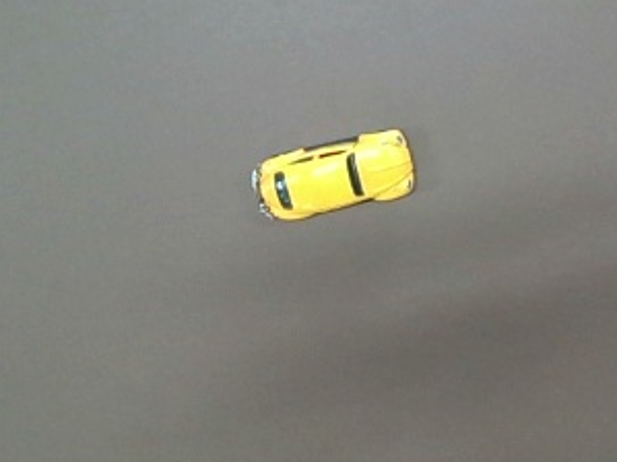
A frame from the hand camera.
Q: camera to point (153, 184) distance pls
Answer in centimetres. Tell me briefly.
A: 59.0 centimeters.
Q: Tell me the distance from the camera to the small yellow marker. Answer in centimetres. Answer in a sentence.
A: I can't tell, because I don't see any small yellow marker.
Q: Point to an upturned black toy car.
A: There isn't an upturned black toy car in this view.
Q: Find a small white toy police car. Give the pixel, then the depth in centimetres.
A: I can't answer that: there isn't a small white toy police car in the photo.
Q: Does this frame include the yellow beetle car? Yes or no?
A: yes
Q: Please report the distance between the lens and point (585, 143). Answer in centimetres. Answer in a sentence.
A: I'd estimate 53.7 centimeters.
